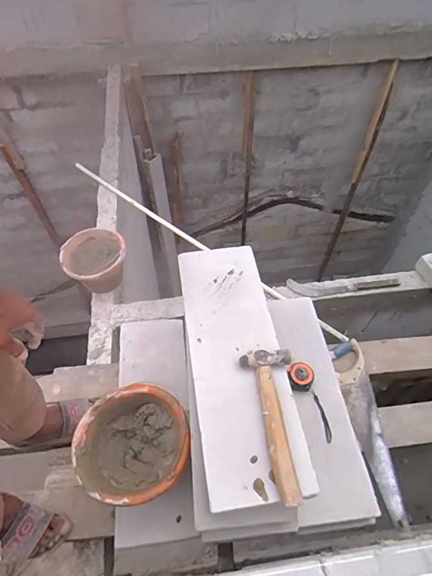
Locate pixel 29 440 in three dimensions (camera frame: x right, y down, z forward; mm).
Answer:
(-504, 413, 1020)

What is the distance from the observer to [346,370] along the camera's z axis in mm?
1215

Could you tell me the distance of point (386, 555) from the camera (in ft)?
1.728

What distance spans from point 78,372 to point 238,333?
25.00 inches

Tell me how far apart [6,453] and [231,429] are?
0.753 metres

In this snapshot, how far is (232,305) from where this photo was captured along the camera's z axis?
922mm

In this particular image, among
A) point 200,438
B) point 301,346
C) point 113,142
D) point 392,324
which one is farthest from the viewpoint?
point 113,142

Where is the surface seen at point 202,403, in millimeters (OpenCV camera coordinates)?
(-27, 237, 773)

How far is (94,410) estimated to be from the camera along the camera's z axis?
901mm

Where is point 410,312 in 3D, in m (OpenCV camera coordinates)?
(1.000, 0.125, 1.936)

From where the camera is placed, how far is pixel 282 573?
517 millimetres

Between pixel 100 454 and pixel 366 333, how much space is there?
141.8 centimetres

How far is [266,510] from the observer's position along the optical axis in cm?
70.6

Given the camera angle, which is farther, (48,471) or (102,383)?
(102,383)

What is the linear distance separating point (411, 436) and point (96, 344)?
1.107 metres

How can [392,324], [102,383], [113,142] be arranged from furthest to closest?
[113,142] → [392,324] → [102,383]

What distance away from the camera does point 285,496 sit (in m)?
0.651

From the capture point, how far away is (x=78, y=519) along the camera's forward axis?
3.160 ft

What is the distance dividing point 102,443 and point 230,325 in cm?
44.0

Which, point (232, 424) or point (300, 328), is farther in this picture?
point (300, 328)

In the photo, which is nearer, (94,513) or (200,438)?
(200,438)

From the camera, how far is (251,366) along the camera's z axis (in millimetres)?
800

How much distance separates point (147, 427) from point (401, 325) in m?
1.567
